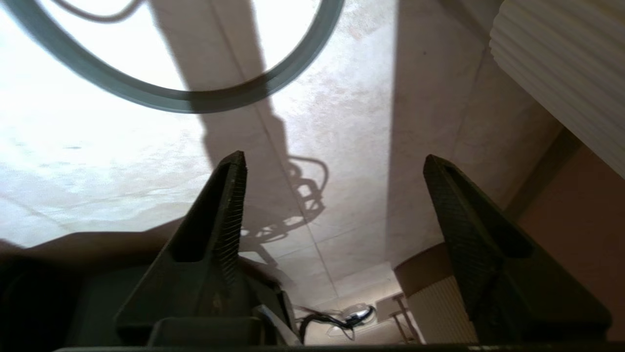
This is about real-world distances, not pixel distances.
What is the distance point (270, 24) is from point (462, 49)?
262 millimetres

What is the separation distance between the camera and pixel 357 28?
337 millimetres

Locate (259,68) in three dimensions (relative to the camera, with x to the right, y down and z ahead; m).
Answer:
(-0.057, -0.119, 0.340)

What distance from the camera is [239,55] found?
32.2 centimetres

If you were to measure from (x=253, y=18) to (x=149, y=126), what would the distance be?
0.171 m

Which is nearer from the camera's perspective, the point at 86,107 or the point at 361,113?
the point at 86,107

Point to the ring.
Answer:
(185, 100)

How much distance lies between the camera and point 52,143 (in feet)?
1.103

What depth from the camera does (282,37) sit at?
12.59 inches

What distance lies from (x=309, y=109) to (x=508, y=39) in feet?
0.747

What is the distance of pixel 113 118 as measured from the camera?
0.336m

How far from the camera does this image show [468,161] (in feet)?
2.107

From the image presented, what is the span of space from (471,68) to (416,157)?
0.600 ft

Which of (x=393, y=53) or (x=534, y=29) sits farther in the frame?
(x=393, y=53)

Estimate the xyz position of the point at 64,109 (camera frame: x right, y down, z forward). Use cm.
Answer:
(-24.7, -6.9, 31.1)

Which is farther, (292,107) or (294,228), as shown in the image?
(294,228)

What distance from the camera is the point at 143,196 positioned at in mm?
442

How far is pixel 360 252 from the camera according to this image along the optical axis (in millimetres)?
851
